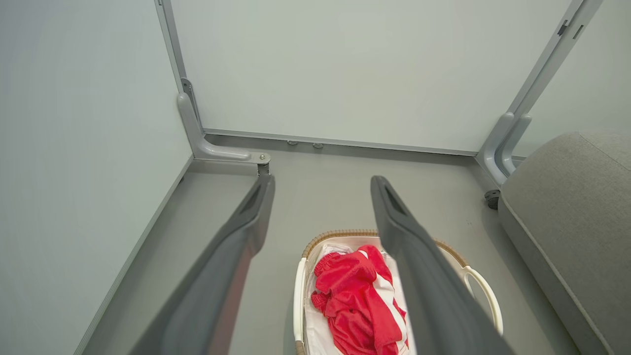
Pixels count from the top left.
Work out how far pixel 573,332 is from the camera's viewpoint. 42.9 centimetres
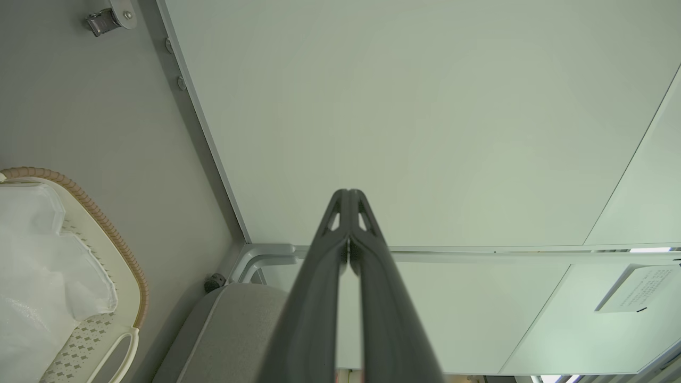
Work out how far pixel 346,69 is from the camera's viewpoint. 58.4 centimetres
